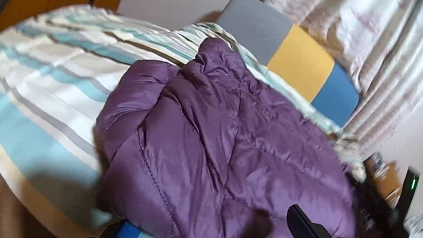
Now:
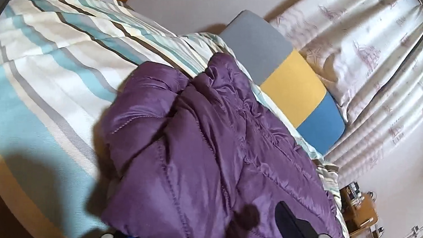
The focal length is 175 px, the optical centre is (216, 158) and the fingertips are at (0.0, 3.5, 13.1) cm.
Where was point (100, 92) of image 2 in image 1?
[98, 97]
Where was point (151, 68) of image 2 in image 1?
[141, 65]
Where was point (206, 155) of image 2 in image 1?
[187, 135]
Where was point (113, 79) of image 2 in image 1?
[109, 82]
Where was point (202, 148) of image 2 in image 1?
[182, 130]
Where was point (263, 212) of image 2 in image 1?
[260, 187]
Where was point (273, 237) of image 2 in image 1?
[273, 212]
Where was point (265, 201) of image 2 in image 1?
[261, 176]
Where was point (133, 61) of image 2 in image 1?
[127, 62]
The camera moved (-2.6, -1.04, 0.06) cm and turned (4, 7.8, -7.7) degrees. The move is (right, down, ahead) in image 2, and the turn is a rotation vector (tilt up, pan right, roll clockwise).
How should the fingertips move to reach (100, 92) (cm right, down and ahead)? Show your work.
Same point in image 1: (98, 97)
Lens distortion: too large to triangulate
Depth by eye ≈ 14.8 cm
Right of the camera ≈ -12.6 cm
Down from the camera ≈ -7.1 cm
From the fingertips = (right, down, depth) - fingertips = (-12.6, -7.1, 14.8) - (0.0, 3.5, 13.1) = (-12.6, -10.6, 1.7) cm
Would closing now pinch that exact spot? no
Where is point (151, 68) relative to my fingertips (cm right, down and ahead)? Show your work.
Same point in image 1: (141, 65)
Lens distortion: too large to triangulate
Depth by eye ≈ 18.0 cm
Right of the camera ≈ -7.8 cm
Down from the camera ≈ -10.9 cm
From the fingertips = (right, down, depth) - fingertips = (-7.8, -10.9, 18.0) - (0.0, 3.5, 13.1) = (-7.8, -14.4, 4.9) cm
Would closing now pinch that exact spot? no
